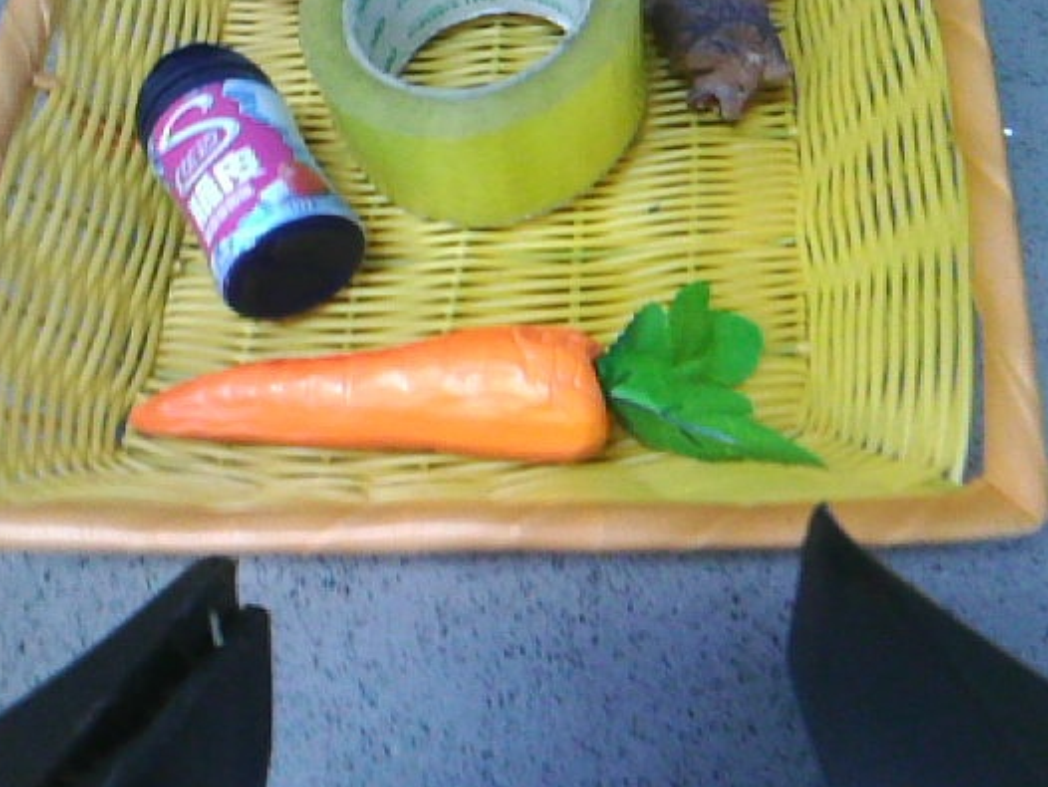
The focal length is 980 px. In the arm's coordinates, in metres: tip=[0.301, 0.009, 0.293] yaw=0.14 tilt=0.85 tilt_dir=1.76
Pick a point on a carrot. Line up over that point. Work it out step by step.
Carrot: at (503, 389)
Going straight down, the gripper lands at: (564, 765)
Error right in the picture: about -0.013 m
Error up in the picture: about 0.090 m
Picture right, in the arm's axes = (cos(yaw), sin(yaw)) = (cos(0.14), sin(0.14)) = (0.990, 0.140)
Picture up, in the arm's axes = (-sin(yaw), cos(yaw)) = (-0.140, 0.990)
Move = error right * picture right + error up * picture up = -0.013 * (0.990, 0.140) + 0.090 * (-0.140, 0.990) = (-0.025, 0.087) m
New position = tip + move = (0.301, 0.009) + (-0.025, 0.087) = (0.276, 0.096) m
Distance to move = sqrt((-0.025)^2 + 0.087^2) = 0.091 m
Lined up before the move (within 0.02 m)? 0.091 >= 0.02, so no
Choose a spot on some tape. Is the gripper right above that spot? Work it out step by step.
Tape: at (495, 154)
Going straight down, the gripper lands at: (564, 765)
Error right in the picture: about -0.013 m
Error up in the picture: about 0.166 m
Picture right, in the arm's axes = (cos(yaw), sin(yaw)) = (cos(0.14), sin(0.14)) = (0.990, 0.140)
Picture up, in the arm's axes = (-sin(yaw), cos(yaw)) = (-0.140, 0.990)
Move = error right * picture right + error up * picture up = -0.013 * (0.990, 0.140) + 0.166 * (-0.140, 0.990) = (-0.036, 0.163) m
New position = tip + move = (0.301, 0.009) + (-0.036, 0.163) = (0.265, 0.172) m
Distance to move = sqrt((-0.036)^2 + 0.163^2) = 0.167 m
Lined up (within 0.02 m)? 0.167 >= 0.02, so no
